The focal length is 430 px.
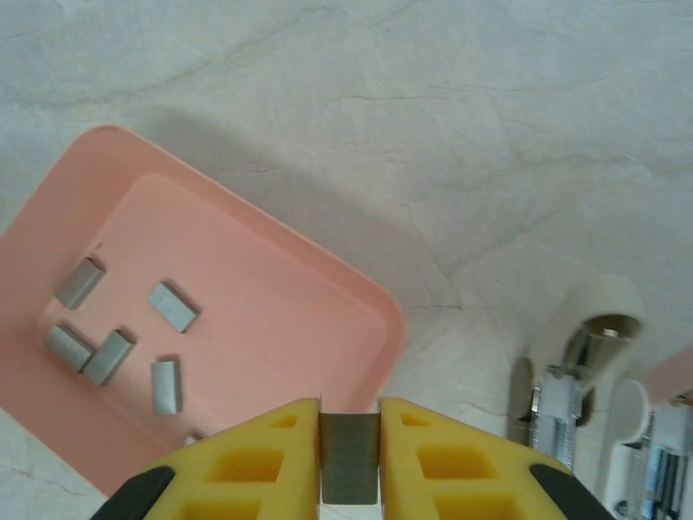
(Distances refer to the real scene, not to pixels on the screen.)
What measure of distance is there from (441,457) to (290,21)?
0.250 metres

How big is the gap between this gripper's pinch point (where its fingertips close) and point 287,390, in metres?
0.123

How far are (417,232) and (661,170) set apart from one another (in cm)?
12.3

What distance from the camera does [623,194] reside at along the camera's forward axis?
0.208 meters

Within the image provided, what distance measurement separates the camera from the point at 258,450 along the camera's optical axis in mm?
70

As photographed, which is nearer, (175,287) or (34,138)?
(175,287)

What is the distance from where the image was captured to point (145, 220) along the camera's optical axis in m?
0.233

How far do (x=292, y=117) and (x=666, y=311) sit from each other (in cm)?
21.0

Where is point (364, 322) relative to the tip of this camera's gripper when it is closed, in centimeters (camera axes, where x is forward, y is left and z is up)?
(11.7, -1.0, 0.5)

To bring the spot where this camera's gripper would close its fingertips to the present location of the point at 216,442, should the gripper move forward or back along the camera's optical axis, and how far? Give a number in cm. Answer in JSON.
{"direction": "back", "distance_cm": 2.2}

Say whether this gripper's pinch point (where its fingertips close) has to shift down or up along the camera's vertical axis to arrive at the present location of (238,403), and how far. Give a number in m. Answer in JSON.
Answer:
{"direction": "down", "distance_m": 0.035}

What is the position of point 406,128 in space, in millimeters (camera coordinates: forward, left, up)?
(226, -35, 71)

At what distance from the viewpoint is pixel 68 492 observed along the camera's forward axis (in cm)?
21.5

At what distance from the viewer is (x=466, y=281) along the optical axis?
210 millimetres

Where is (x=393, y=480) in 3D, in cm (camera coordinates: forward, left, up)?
(6.2, -0.8, -3.2)

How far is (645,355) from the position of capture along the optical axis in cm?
19.4

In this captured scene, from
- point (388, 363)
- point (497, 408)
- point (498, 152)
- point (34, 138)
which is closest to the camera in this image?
point (388, 363)

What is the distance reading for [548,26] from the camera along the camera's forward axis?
227 millimetres

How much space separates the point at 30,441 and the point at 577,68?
347 millimetres

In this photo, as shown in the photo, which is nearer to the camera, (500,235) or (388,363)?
(388,363)

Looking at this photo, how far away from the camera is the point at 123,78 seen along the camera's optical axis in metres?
0.253

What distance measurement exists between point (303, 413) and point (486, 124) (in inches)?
7.56

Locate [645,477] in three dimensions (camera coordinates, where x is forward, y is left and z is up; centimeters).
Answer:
(17.3, -12.5, -8.8)

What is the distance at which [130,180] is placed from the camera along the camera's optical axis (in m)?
0.235

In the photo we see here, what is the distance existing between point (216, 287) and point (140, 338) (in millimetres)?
48

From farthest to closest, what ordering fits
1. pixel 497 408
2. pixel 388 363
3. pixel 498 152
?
1. pixel 498 152
2. pixel 497 408
3. pixel 388 363
